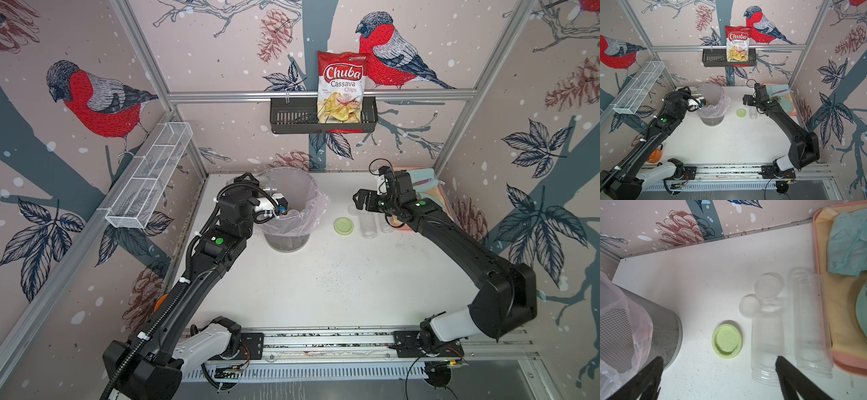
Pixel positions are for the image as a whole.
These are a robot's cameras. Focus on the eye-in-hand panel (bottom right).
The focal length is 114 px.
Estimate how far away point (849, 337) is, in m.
0.214
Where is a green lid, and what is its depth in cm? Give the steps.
Location: (726, 339)
Edges: (712, 342), (742, 340)
Size in pixels = sqrt((742 - 712)^2 + (342 - 340)^2) = 30 px
True size ≈ 8.0 cm
Distance from the camera = focal length * true size / size in pixels = 114 * 8.0 / 30 = 30.4 cm
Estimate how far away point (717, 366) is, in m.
0.293
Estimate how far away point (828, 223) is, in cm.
30.4
